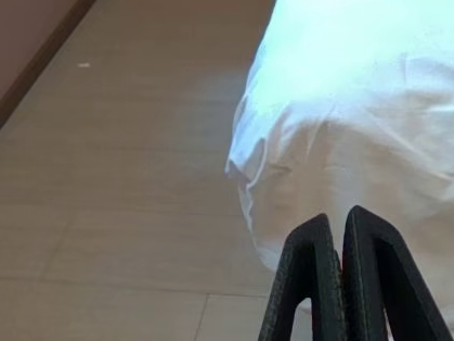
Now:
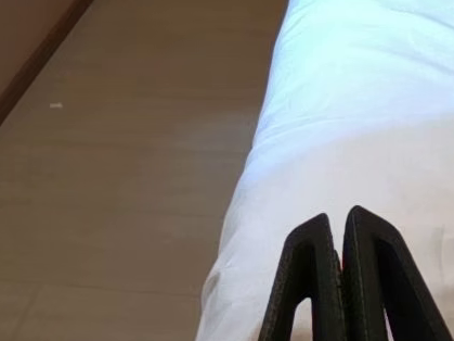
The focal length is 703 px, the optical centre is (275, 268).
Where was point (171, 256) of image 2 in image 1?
[191, 184]
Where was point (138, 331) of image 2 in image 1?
[164, 242]
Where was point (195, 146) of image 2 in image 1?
[210, 97]
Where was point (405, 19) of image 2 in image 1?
out of view
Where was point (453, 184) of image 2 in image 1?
[415, 28]
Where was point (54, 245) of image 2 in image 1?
[88, 178]
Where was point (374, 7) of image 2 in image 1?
out of view
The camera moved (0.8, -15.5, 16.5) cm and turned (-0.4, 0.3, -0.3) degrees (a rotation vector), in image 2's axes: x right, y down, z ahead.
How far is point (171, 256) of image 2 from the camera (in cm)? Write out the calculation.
In image 1: (191, 184)
Lens distortion: small
With the camera's turn undone = (191, 184) rotated by (0.4, -0.3, 0.3) degrees = (188, 179)
Parallax in y = 179 - 256 = -77 px
Pixels from centre = 179 - 268 = -89 px
Depth = (focal length · move down - pixels from centre · move ahead) / parallax = (703 · (-15.5) - (-89) · 16.5) / (-77) = (-10896.5 - (-1468.5)) / (-77) = -9428 / (-77) = 122.4 cm
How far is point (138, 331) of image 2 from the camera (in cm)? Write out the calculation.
In image 1: (164, 242)
Lens distortion: small
With the camera's turn undone = (164, 242) rotated by (0.4, -0.3, 0.3) degrees = (160, 236)
Parallax in y = 236 - 331 = -95 px
Pixels from centre = 236 - 268 = -32 px
Depth = (focal length · move down - pixels from centre · move ahead) / parallax = (703 · (-15.5) - (-32) · 16.5) / (-95) = (-10896.5 - (-528)) / (-95) = -10368.5 / (-95) = 109.1 cm
